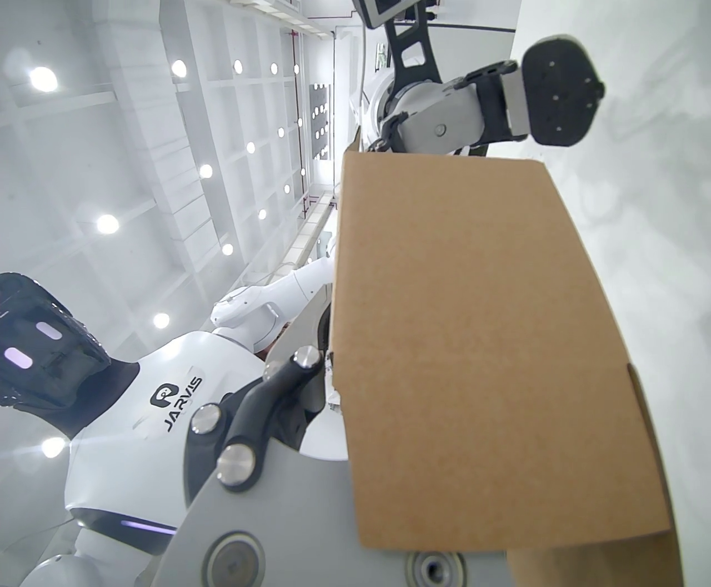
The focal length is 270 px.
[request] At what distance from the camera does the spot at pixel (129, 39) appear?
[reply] 3.3 m.
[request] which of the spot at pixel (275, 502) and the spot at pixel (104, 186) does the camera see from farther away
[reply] The spot at pixel (104, 186).
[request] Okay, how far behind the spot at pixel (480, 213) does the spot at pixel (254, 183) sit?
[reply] 5.9 m.
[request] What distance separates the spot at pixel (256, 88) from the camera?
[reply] 5.4 m.
